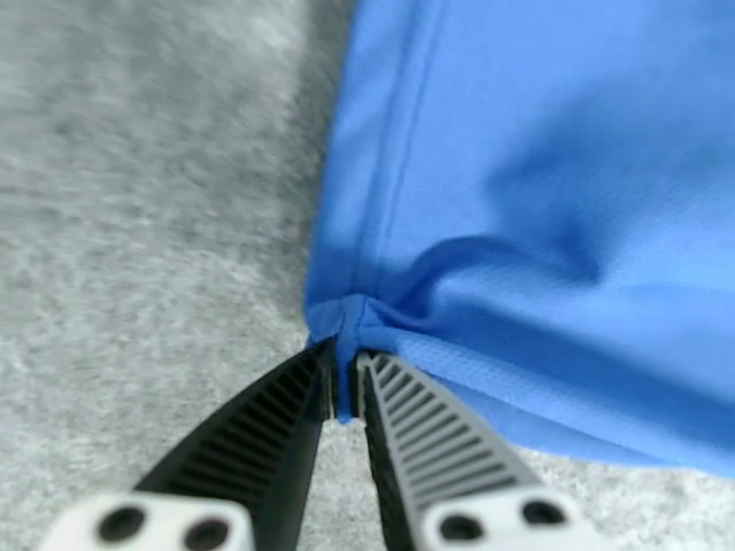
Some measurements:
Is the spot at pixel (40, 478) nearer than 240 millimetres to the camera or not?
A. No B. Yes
B
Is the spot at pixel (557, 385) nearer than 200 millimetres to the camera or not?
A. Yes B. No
A
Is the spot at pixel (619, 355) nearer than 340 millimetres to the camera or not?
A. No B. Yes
B
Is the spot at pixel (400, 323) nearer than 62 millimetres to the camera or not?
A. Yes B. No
B
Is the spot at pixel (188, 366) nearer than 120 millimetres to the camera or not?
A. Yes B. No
B
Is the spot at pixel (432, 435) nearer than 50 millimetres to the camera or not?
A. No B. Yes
A
